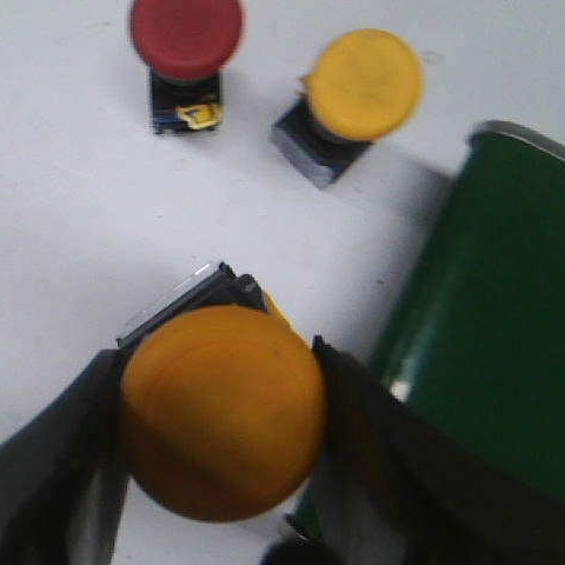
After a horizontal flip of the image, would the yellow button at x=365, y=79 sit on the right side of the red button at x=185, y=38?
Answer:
no
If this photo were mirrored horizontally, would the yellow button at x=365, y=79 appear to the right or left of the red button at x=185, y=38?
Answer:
left
